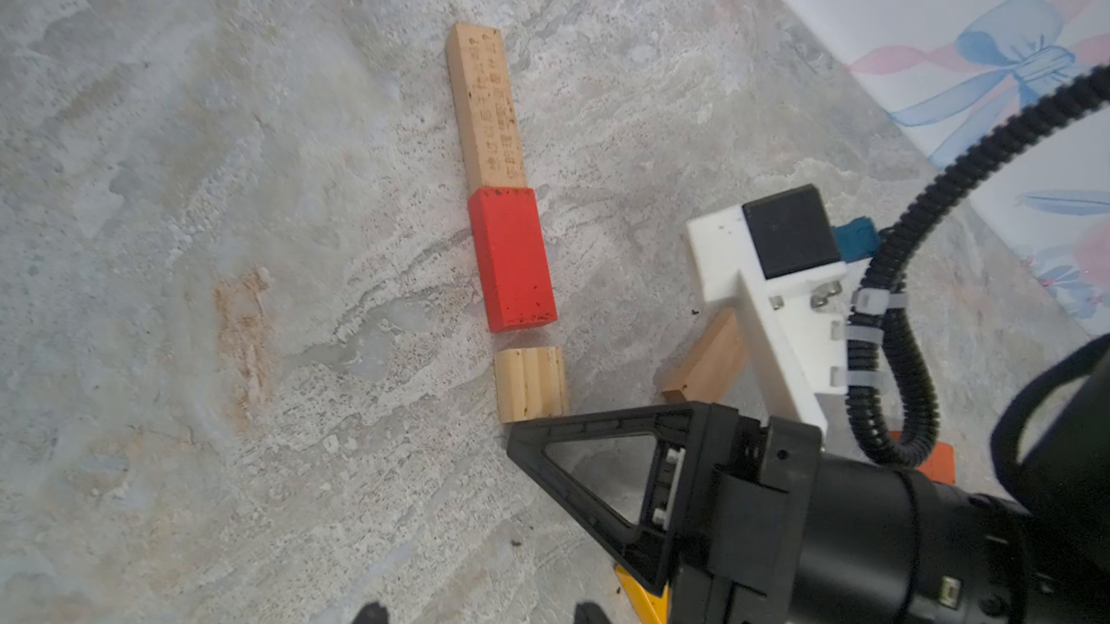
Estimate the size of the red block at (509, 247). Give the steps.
Actual size ≈ 6.0 cm
Opposite edges: (499, 188), (524, 327)
Size in the image = √((524 − 499)² + (327 − 188)²) = 141 px
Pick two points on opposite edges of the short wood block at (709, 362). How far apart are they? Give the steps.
Actual size ≈ 3.0 cm
Opposite edges: (692, 349), (734, 382)
Size in the image = √((734 − 692)² + (382 − 349)²) = 53 px
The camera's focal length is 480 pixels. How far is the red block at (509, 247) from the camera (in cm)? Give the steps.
Depth = focal length × actual size ÷ size in the image = 480 × 6.0 ÷ 141 = 20.4 cm
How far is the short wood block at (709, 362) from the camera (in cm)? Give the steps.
Depth = focal length × actual size ÷ size in the image = 480 × 3.0 ÷ 53 = 27.2 cm
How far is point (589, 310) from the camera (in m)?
0.244
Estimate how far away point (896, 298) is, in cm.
17.1
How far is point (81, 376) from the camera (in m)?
0.154
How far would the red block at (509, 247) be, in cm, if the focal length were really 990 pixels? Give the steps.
Depth = focal length × actual size ÷ size in the image = 990 × 6.0 ÷ 141 = 42.1 cm
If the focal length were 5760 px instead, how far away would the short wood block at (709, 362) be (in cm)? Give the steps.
Depth = focal length × actual size ÷ size in the image = 5760 × 3.0 ÷ 53 = 326.0 cm
